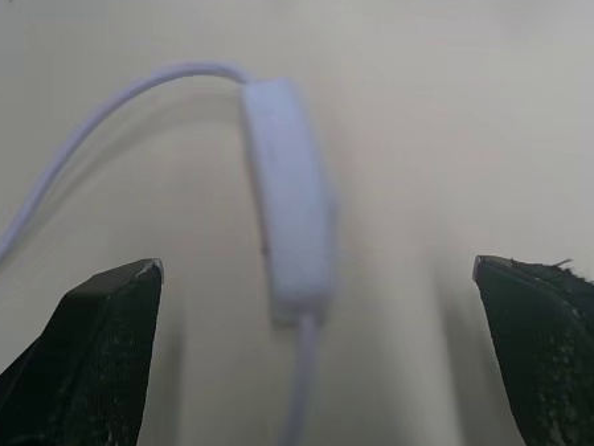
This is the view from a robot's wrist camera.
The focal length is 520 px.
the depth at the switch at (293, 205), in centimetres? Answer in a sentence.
Measured from the camera, the switch at (293, 205) is 13.8 centimetres away.
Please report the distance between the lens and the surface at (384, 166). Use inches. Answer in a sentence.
The camera sees the surface at (384, 166) at a depth of 5.5 inches.
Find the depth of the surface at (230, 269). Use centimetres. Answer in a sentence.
The camera is separated from the surface at (230, 269) by 13.2 centimetres.
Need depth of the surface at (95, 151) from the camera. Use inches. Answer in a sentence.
Seen from the camera, the surface at (95, 151) lies at a depth of 6.2 inches.
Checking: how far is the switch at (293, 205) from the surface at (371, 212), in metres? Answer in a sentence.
Measured point to point, the switch at (293, 205) and the surface at (371, 212) are 0.020 metres apart.
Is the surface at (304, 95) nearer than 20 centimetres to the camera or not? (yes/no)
yes
